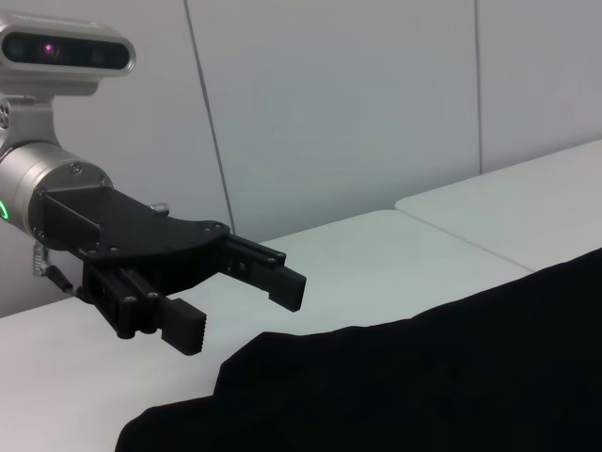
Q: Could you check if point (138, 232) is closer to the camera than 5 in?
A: no
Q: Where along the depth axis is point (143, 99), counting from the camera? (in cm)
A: I'd say 71.9 cm.
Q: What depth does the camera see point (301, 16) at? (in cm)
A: 74.0 cm from the camera.
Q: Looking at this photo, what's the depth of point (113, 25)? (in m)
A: 0.681 m from the camera.
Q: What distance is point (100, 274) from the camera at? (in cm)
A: It's roughly 28.0 cm from the lens.
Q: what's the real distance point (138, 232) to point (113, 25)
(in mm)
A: It comes to 458 mm.
